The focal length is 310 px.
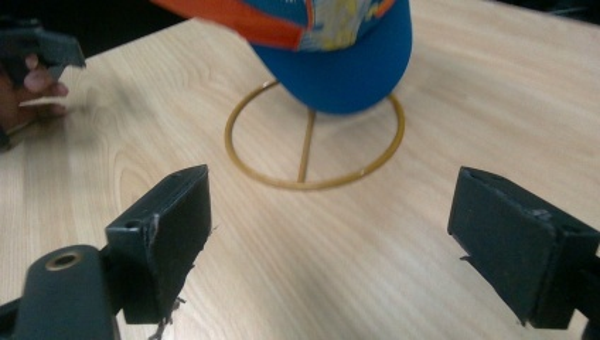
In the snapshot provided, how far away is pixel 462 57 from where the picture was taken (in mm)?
320

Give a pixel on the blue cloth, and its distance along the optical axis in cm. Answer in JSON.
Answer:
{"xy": [340, 60], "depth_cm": 23.4}

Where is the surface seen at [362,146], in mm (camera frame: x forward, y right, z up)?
(251, 52, 19)

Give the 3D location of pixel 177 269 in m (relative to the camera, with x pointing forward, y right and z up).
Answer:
(0.076, -0.030, -0.025)

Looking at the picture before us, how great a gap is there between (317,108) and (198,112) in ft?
0.417

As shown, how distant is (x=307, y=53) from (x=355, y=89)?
0.171ft

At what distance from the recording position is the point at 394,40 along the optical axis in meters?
0.244

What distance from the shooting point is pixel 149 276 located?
66mm

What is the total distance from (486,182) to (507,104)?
232 mm

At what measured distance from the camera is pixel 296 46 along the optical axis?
0.699ft

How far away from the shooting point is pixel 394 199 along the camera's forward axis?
21.5 centimetres

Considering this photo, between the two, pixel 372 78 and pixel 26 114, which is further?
pixel 26 114

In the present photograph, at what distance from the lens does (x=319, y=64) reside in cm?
23.4

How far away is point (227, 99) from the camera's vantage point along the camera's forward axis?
1.059 feet

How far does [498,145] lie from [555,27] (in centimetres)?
21.2

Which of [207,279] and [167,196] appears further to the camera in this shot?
[207,279]

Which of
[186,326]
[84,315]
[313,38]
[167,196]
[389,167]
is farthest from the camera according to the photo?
[389,167]

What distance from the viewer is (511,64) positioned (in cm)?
30.2
